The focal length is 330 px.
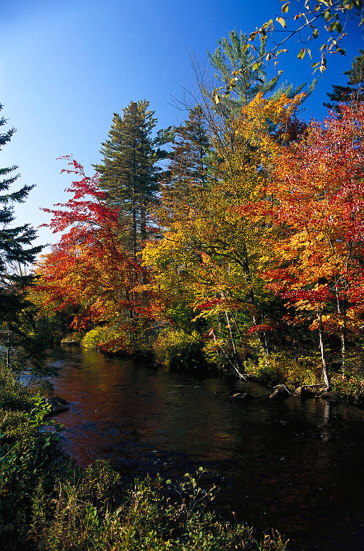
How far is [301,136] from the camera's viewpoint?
17.2 m

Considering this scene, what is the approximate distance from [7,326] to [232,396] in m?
9.03

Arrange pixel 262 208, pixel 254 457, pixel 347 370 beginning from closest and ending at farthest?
pixel 254 457
pixel 347 370
pixel 262 208

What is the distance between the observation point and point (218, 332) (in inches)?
728

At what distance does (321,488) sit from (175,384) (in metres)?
9.82

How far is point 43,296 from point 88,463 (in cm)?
2223

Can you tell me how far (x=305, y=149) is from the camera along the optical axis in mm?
11969

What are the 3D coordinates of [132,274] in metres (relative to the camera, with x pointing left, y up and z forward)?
(3.58, 0.09, 23.44)

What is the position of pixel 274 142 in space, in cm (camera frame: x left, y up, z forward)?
(-468, 670, 1644)

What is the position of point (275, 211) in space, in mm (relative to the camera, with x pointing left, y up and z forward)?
(-3758, 2576, 13062)

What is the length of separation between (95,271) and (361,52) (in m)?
22.5

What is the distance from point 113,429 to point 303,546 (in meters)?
6.17

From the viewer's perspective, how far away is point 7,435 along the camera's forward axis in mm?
5684

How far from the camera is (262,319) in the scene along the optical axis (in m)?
16.5

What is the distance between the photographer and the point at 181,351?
19.8m

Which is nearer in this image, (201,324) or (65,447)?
(65,447)

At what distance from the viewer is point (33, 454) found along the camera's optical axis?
5.33 m

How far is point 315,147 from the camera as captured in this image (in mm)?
11508

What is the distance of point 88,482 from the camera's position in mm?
4707

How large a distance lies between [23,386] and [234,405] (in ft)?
29.1

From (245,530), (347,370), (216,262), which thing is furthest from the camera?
(216,262)

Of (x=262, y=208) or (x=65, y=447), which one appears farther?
(x=262, y=208)

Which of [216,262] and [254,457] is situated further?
[216,262]
